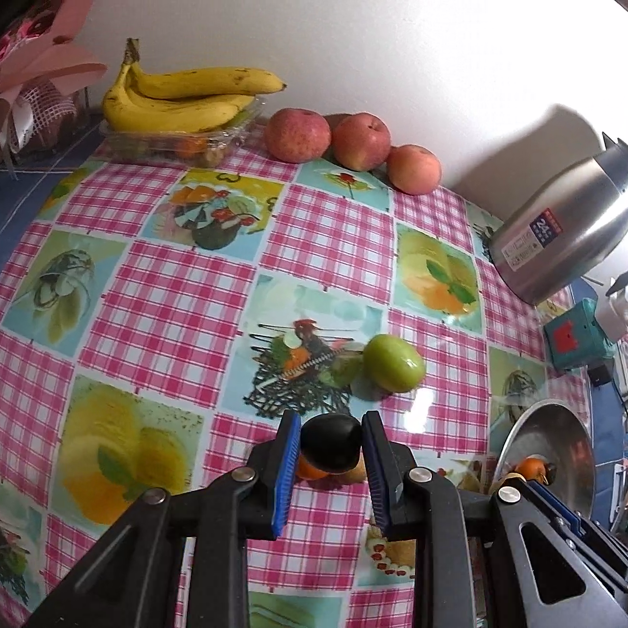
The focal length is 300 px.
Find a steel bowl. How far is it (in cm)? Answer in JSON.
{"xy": [549, 433], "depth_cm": 26.7}
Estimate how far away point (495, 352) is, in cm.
28.6
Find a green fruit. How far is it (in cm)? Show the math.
Position in the image: (393, 363)
Edges: (368, 342), (418, 384)
Size in pixels = √((418 - 368)² + (384 - 342)²) = 65 px
Physical size ≈ 4.9 cm
Distance from the camera = focal length × physical size / size in pixels = 300 × 4.9 / 65 = 22.6 cm
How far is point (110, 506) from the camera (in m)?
0.141
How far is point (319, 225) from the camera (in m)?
0.274
